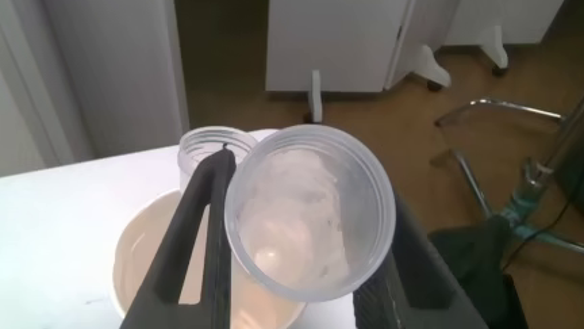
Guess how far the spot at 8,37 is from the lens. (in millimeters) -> 650 mm or so.
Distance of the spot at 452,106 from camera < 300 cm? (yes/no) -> yes
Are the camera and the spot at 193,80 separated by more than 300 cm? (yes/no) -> no
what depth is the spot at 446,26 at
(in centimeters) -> The camera is 159.8 cm from the spot at 446,26.
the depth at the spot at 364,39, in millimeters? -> Close to 1327 mm.
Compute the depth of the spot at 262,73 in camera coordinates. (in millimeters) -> About 1598 mm.
